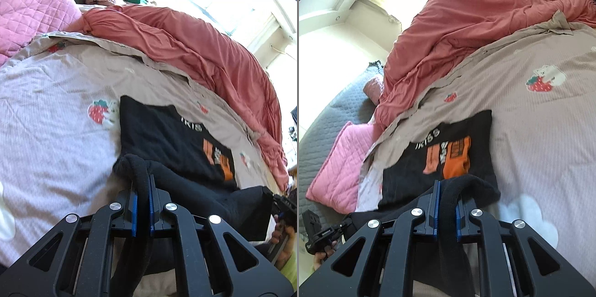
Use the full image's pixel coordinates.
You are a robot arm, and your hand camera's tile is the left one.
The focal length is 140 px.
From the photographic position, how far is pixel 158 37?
455 millimetres

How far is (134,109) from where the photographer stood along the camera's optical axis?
282 millimetres

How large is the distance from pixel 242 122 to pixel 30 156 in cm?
92.2

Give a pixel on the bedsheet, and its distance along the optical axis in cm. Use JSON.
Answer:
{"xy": [40, 114], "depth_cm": 19.2}

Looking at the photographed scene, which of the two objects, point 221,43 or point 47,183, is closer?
point 47,183

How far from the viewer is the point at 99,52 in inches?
14.09

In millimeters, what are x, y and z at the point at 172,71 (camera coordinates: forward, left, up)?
(514, -103, 319)

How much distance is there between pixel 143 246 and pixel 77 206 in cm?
11.3

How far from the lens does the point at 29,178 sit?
135mm

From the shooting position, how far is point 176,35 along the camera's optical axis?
19.15 inches

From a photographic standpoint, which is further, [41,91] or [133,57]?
[133,57]

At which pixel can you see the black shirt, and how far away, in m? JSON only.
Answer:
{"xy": [165, 137], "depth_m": 0.282}

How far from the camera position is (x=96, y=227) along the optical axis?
0.197 ft

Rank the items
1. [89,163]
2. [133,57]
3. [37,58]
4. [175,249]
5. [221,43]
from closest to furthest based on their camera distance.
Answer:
[175,249] → [89,163] → [37,58] → [133,57] → [221,43]

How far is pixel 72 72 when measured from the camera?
27.6 centimetres

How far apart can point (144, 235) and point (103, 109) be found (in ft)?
0.823

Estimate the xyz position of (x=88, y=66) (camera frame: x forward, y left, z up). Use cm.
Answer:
(31.5, 16.4, 22.6)

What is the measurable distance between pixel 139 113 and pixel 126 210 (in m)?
0.232

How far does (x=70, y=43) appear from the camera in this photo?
0.303 meters
